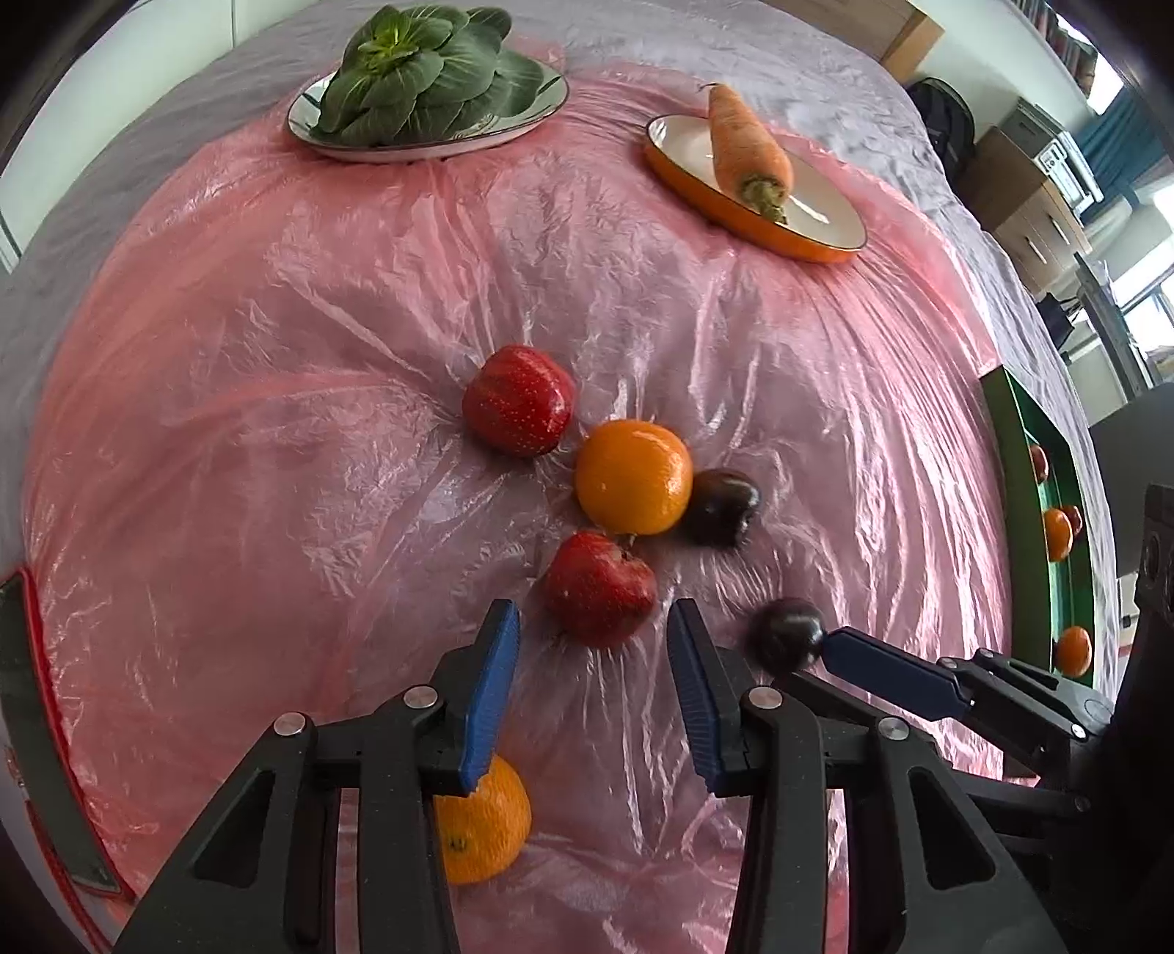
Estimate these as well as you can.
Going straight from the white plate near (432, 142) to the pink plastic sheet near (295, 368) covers 15.4 centimetres.
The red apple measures 3.2 centimetres across.
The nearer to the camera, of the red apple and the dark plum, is the red apple.
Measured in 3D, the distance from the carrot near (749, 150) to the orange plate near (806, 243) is 6.7 centimetres.
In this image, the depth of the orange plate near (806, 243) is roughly 20.9 centimetres.
